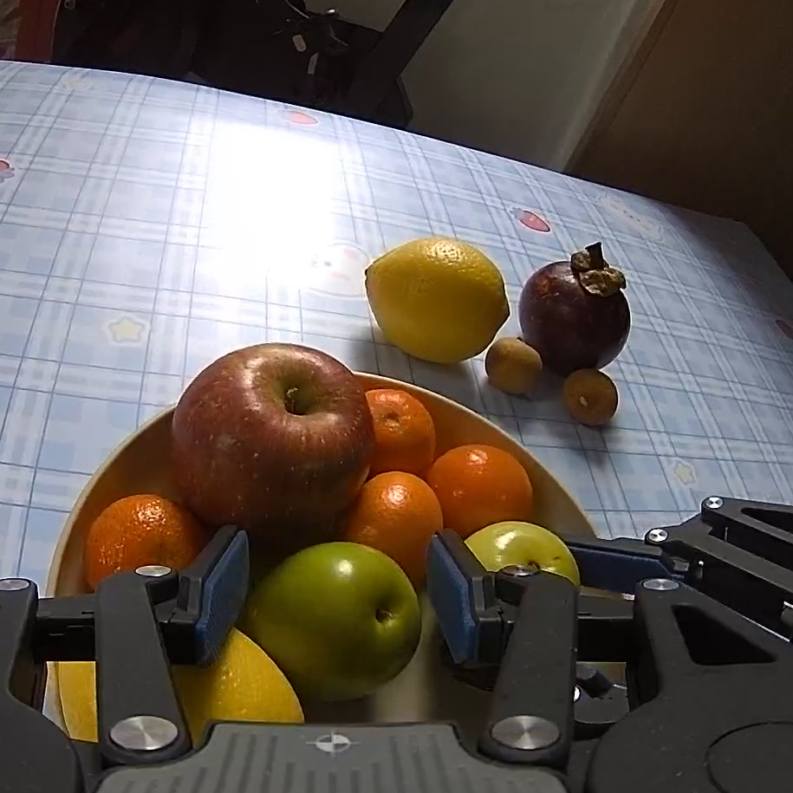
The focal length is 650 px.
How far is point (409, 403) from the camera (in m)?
0.23
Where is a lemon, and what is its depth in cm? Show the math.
Location: (436, 296)
Opposite edges: (379, 324), (500, 274)
Apparent span = √((500 - 379)² + (324 - 274)²) = 131 px
Actual span ≈ 5.7 cm
Distance from the camera = focal length × actual span / apparent span = 650 × 5.7 / 131 = 28.3 cm
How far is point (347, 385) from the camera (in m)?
0.19
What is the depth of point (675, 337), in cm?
38.8
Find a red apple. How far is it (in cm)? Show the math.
Location: (272, 425)
Opposite edges: (172, 440), (373, 432)
Apparent span = √((373 - 172)² + (440 - 432)²) = 201 px
Actual span ≈ 5.8 cm
Distance from the camera = focal length × actual span / apparent span = 650 × 5.8 / 201 = 18.8 cm
